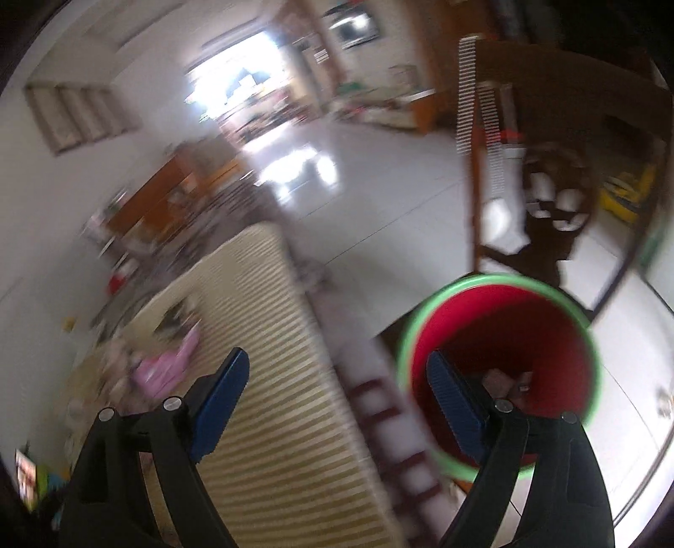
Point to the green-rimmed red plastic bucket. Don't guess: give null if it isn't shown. [497, 321]
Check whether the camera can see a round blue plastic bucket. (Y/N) N
